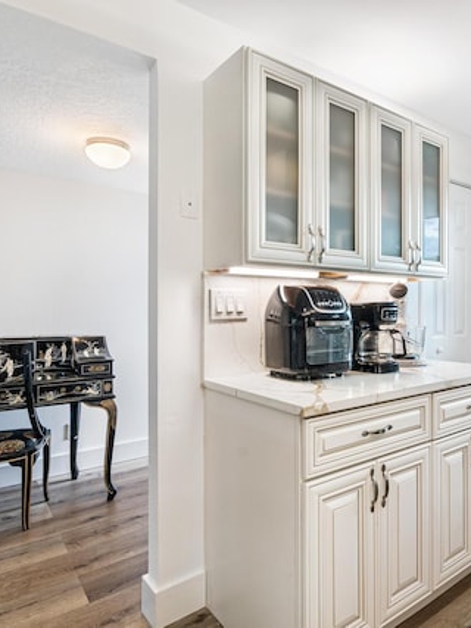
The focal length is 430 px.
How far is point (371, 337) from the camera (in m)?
2.033
